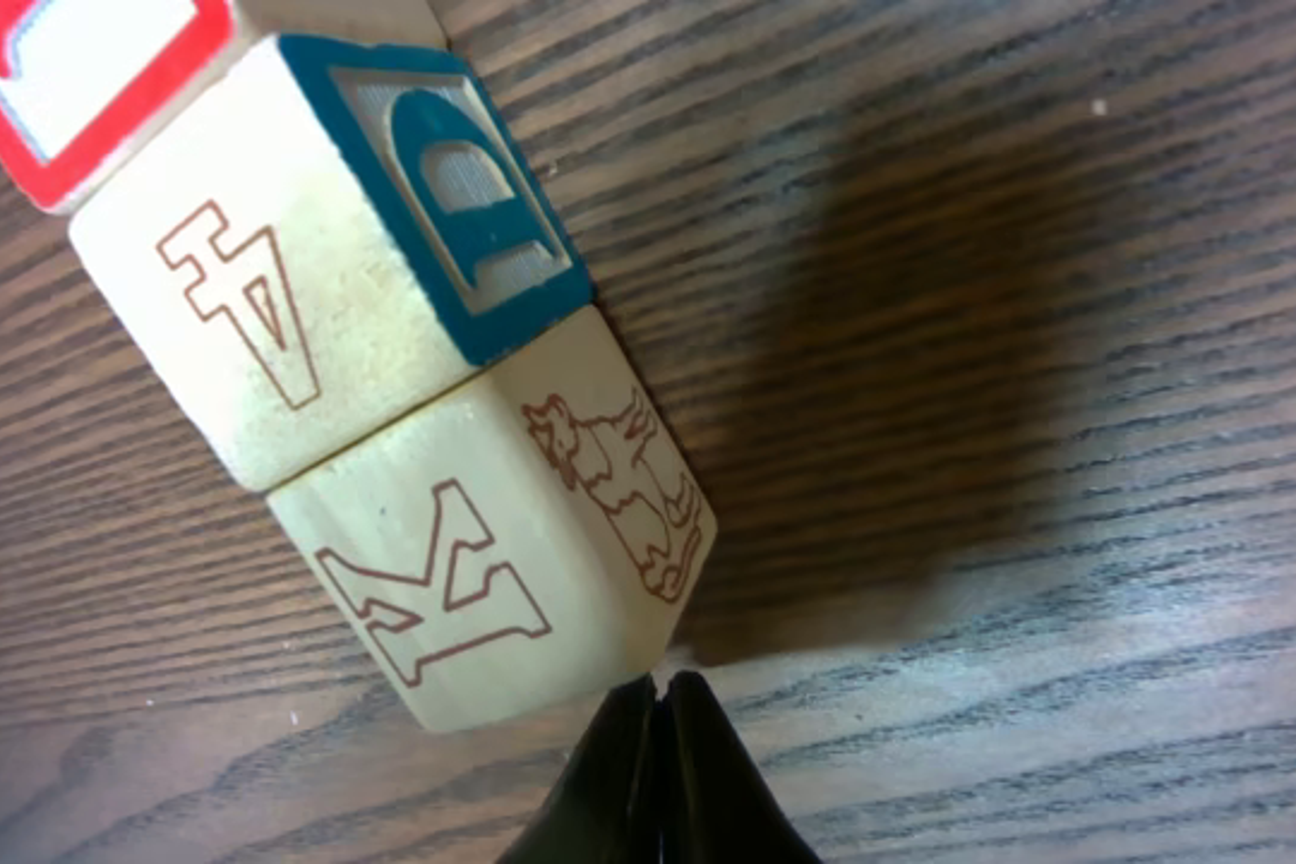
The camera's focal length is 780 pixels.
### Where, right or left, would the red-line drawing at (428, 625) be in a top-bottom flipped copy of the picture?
left

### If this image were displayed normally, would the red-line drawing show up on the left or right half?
left

